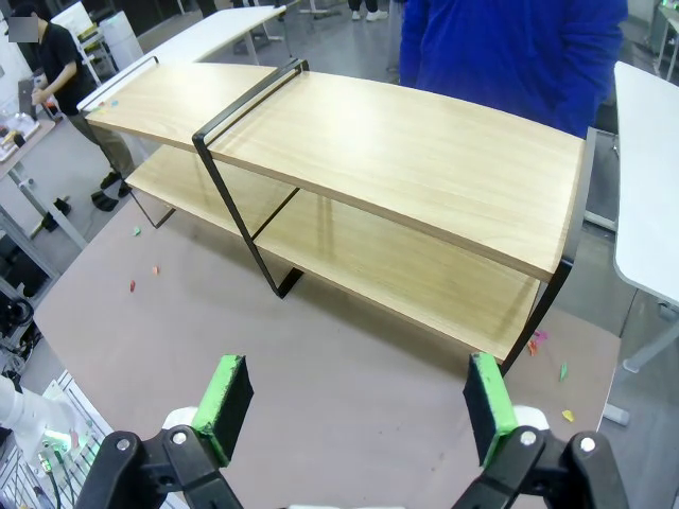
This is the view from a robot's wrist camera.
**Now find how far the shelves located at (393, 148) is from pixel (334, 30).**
About 385.6 centimeters

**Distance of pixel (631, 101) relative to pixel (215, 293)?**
About 135.2 centimeters

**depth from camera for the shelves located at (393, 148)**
About 37.8 centimeters

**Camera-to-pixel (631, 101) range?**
About 91.5 centimeters

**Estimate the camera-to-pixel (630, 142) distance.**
About 79.9 centimeters

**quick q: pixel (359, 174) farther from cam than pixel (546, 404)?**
No

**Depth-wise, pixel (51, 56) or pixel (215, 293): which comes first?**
Pixel (215, 293)

